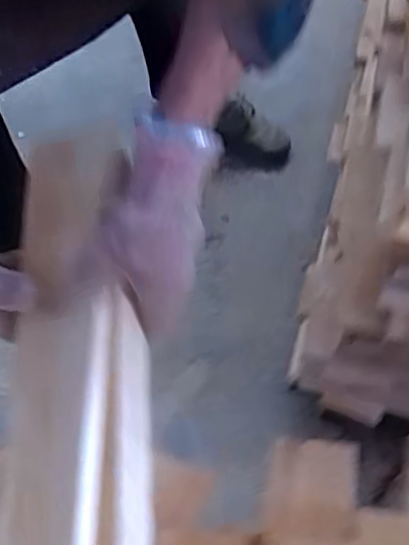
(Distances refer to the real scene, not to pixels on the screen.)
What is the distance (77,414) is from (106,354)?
0.156ft

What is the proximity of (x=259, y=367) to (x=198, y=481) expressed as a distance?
476 millimetres

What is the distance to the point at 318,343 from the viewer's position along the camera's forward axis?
691 millimetres

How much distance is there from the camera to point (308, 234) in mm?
1059

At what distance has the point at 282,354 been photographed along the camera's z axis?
0.978 m

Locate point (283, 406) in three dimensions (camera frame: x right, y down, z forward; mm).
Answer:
(123, 213, 924)

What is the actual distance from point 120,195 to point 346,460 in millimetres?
284

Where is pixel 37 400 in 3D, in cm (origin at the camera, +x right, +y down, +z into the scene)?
(-12.0, 9.2, 41.7)

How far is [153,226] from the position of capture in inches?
15.95

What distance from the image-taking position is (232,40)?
0.393m

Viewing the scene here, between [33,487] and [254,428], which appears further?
[254,428]

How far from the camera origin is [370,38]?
94.1 centimetres

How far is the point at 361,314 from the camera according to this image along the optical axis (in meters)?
0.552

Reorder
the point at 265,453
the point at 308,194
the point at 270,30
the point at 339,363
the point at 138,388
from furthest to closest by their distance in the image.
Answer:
the point at 308,194
the point at 265,453
the point at 339,363
the point at 138,388
the point at 270,30

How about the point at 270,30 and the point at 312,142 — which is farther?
the point at 312,142

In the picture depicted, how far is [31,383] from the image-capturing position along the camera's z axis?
423 millimetres

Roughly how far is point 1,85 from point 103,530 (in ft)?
1.332

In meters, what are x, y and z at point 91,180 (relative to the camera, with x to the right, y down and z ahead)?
(-0.081, -0.062, 0.445)

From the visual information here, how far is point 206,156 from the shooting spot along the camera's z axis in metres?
0.416

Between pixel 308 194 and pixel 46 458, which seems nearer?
pixel 46 458

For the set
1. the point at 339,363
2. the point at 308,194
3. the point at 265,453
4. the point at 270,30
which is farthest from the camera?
the point at 308,194

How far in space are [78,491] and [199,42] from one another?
0.296 metres

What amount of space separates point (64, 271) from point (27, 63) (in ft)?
0.837
